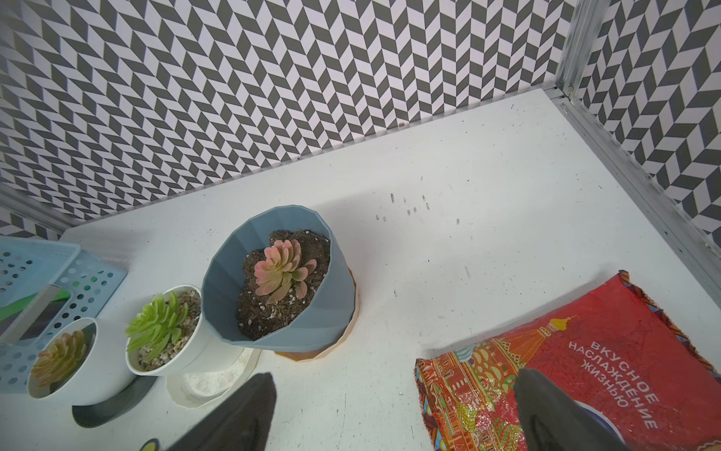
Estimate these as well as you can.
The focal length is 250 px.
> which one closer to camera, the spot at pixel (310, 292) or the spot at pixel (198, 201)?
The spot at pixel (310, 292)
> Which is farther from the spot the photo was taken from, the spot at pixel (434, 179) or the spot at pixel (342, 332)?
The spot at pixel (434, 179)
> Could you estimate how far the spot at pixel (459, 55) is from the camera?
~17.4 inches
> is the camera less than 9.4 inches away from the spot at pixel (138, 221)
Nope
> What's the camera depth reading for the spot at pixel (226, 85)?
~17.1 inches
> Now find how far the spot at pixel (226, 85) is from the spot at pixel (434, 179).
~15.3 inches
